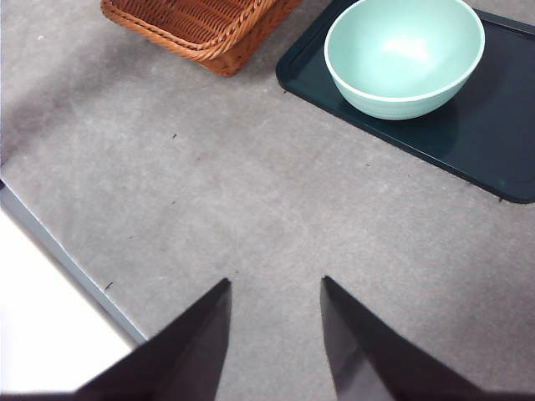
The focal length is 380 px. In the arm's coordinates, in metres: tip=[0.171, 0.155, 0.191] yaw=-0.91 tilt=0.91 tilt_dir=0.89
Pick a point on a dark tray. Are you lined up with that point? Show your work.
Dark tray: at (492, 141)
Where the gripper would land if lowered straight down: (339, 355)
Gap right in the image ≈ 0.136 m
Gap up in the image ≈ 0.157 m
Image right, in the arm's axes = (cos(yaw), sin(yaw)) = (cos(-0.91), sin(-0.91)) = (0.614, -0.790)
Image up, in the arm's axes = (-sin(yaw), cos(yaw)) = (0.790, 0.614)
Move = gap right × image right + gap up × image up = 0.136 × (0.614, -0.790) + 0.157 × (0.790, 0.614) = (0.208, -0.011) m
New position = tip + move = (0.171, 0.155) + (0.208, -0.011) = (0.379, 0.144) m
Length of the move = √(0.208² + (-0.011)²) = 0.208 m
Lined up (within 0.02 m)? 0.208 ≥ 0.02, so no
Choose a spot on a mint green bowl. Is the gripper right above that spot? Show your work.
Mint green bowl: at (405, 55)
Where the gripper would land if lowered straight down: (339, 355)
Gap right in the image ≈ 0.083 m
Gap up in the image ≈ 0.258 m
Image right, in the arm's axes = (cos(yaw), sin(yaw)) = (cos(-0.91), sin(-0.91)) = (0.614, -0.790)
Image up, in the arm's axes = (-sin(yaw), cos(yaw)) = (0.790, 0.614)
Move = gap right × image right + gap up × image up = 0.083 × (0.614, -0.790) + 0.258 × (0.790, 0.614) = (0.255, 0.093) m
New position = tip + move = (0.171, 0.155) + (0.255, 0.093) = (0.426, 0.248) m
Length of the move = √(0.255² + 0.093²) = 0.271 m
Lined up (within 0.02 m)? 0.271 ≥ 0.02, so no
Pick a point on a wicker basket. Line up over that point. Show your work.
Wicker basket: at (200, 24)
Where the gripper would land if lowered straight down: (339, 355)
Gap right in the image ≈ -0.131 m
Gap up in the image ≈ 0.360 m
Image right, in the arm's axes = (cos(yaw), sin(yaw)) = (cos(-0.91), sin(-0.91)) = (0.614, -0.790)
Image up, in the arm's axes = (-sin(yaw), cos(yaw)) = (0.790, 0.614)
Move = gap right × image right + gap up × image up = -0.131 × (0.614, -0.790) + 0.360 × (0.790, 0.614) = (0.204, 0.325) m
New position = tip + move = (0.171, 0.155) + (0.204, 0.325) = (0.375, 0.480) m
Length of the move = √(0.204² + 0.325²) = 0.384 m
Lined up before moving (within 0.02 m)? 0.384 ≥ 0.02, so no
